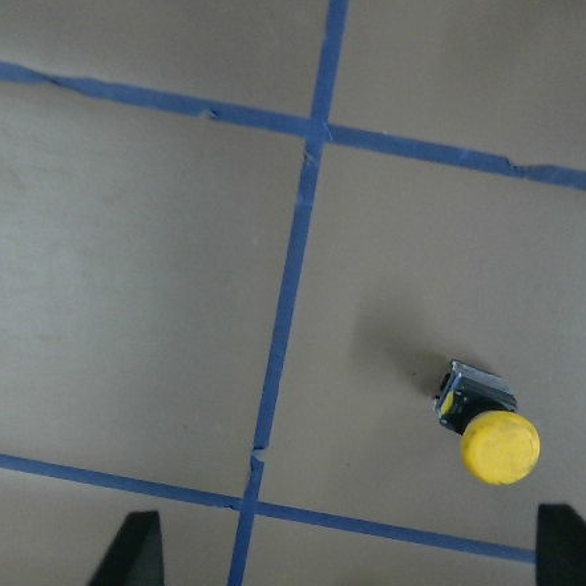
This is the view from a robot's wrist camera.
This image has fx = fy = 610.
What is the Euclidean distance from the gripper fingertips to the yellow button seen at (492,441)? Reply in plain English.
187 mm.
